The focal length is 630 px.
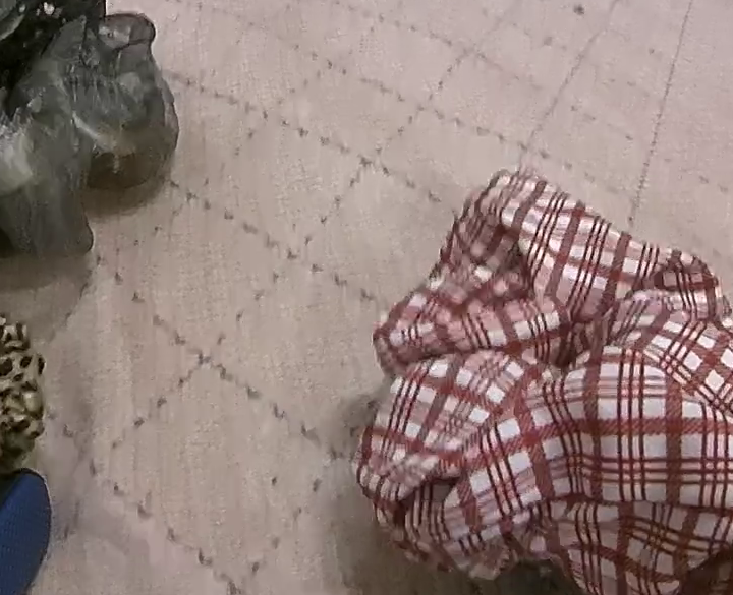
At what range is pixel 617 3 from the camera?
0.806 feet

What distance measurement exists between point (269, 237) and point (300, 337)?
29 mm

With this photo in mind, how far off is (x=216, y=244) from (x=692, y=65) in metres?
0.20

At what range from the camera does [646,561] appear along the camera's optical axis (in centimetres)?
7.0

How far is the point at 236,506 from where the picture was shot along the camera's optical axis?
0.11 metres

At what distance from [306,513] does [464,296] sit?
48 millimetres

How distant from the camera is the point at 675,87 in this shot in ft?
0.68

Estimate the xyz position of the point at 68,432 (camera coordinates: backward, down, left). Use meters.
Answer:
(-0.112, 0.027, 0.058)

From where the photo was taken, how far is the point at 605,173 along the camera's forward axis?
17.0 centimetres

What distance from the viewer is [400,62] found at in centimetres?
19.4

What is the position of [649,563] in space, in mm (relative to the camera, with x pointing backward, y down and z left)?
(-70, 34, -37)

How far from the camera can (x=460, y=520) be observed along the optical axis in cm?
8.5

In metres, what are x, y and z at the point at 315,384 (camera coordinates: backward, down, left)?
(-0.124, 0.017, 0.010)

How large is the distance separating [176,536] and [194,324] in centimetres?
4.6

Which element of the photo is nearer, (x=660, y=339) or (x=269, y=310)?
(x=660, y=339)

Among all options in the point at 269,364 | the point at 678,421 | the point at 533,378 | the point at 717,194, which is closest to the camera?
the point at 678,421

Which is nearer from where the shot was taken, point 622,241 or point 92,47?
point 622,241

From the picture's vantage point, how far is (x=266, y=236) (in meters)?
0.15

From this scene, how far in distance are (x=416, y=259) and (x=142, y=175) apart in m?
0.07

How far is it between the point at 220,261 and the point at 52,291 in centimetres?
4.0

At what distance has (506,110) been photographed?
183 mm

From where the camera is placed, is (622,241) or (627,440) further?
(622,241)

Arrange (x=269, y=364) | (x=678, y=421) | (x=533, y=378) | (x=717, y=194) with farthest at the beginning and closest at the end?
(x=717, y=194) → (x=269, y=364) → (x=533, y=378) → (x=678, y=421)
